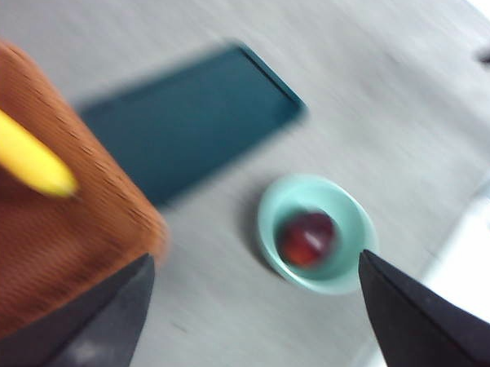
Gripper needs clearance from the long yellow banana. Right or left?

right

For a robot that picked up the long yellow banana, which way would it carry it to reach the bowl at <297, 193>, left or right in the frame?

right

